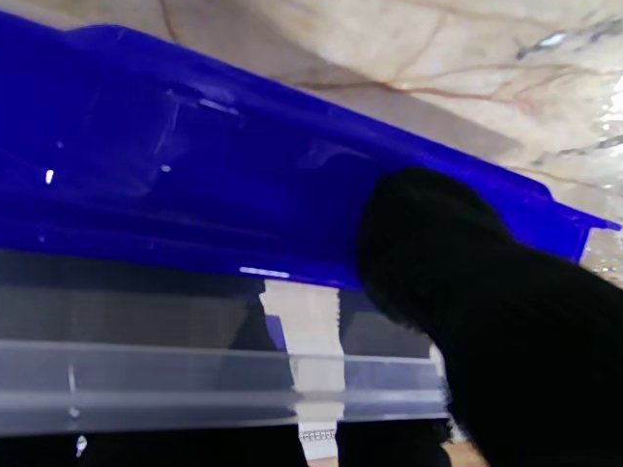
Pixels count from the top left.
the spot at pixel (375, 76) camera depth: 11.8 cm.
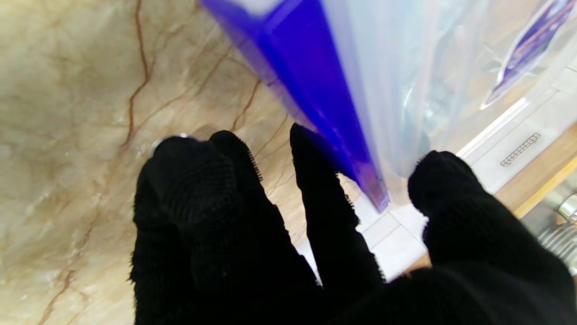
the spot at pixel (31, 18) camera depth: 6.6 cm.
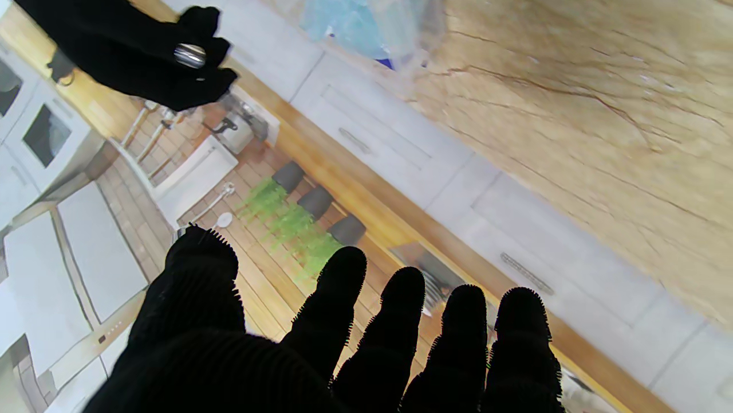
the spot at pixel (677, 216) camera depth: 26.2 cm.
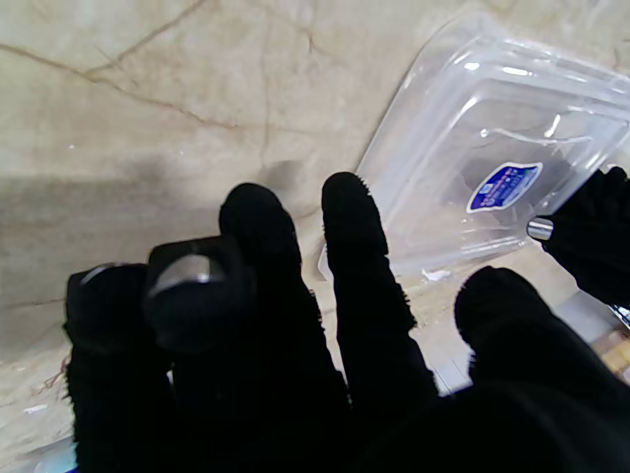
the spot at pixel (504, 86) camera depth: 16.9 cm.
